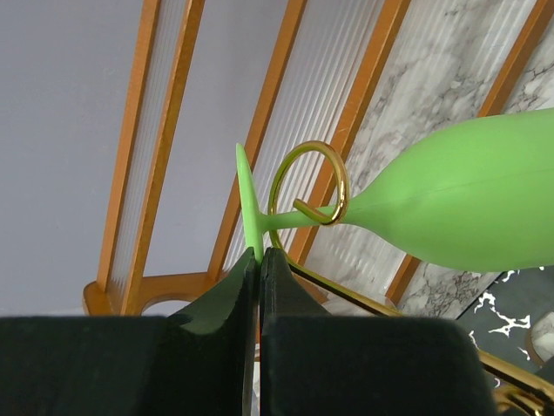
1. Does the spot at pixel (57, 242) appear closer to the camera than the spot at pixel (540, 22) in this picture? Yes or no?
no
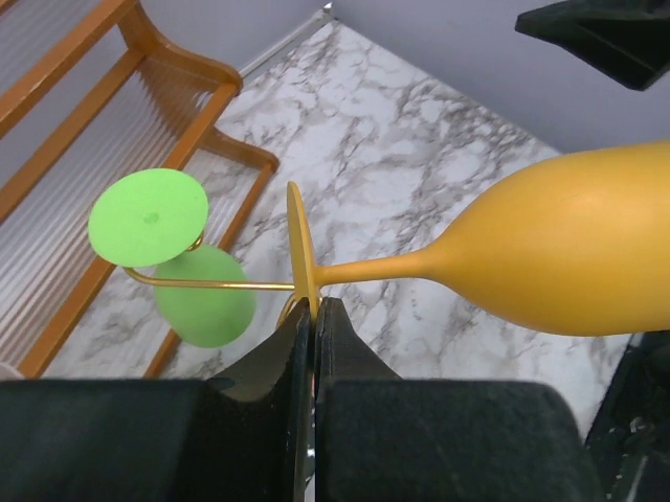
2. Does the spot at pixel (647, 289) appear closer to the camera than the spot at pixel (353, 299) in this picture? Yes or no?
yes
